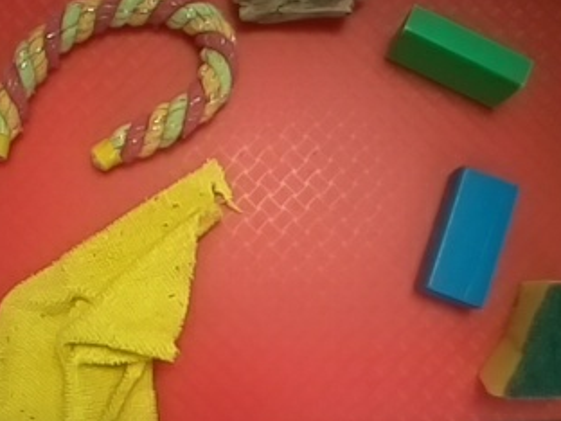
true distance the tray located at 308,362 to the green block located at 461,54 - 16 cm
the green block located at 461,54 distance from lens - 29 cm
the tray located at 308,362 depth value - 28 cm
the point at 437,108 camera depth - 31 cm
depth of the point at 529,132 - 31 cm
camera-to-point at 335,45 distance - 31 cm
